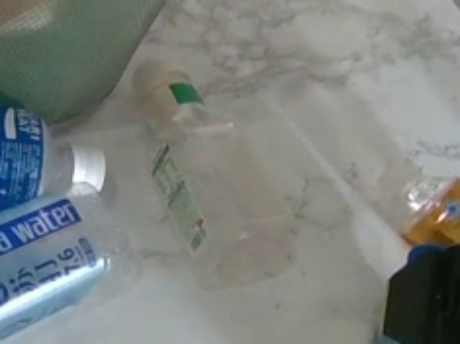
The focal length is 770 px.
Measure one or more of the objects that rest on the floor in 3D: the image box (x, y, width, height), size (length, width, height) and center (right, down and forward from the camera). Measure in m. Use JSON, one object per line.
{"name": "clear plastic bottle", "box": [133, 61, 163, 228], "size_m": [0.168, 0.061, 0.062], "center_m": [-0.026, -0.005, 0.502]}

